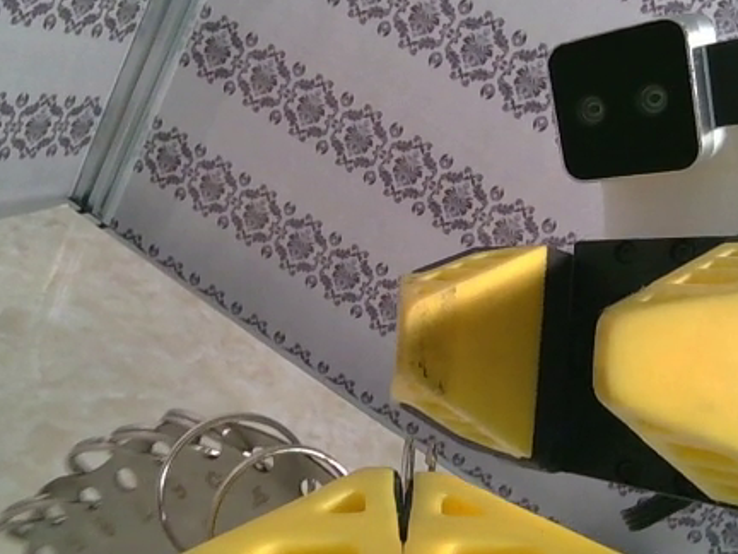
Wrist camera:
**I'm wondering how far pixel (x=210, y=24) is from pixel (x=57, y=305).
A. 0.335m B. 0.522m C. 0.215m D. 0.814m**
A. 0.335m

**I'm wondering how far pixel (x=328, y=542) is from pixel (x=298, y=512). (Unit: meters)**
0.007m

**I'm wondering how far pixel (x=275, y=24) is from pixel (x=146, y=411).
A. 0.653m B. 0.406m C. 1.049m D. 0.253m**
B. 0.406m

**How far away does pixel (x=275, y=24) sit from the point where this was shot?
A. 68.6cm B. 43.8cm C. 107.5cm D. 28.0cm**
A. 68.6cm

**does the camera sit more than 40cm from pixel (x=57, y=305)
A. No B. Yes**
B. Yes

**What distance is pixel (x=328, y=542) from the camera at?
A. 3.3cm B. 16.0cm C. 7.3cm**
C. 7.3cm

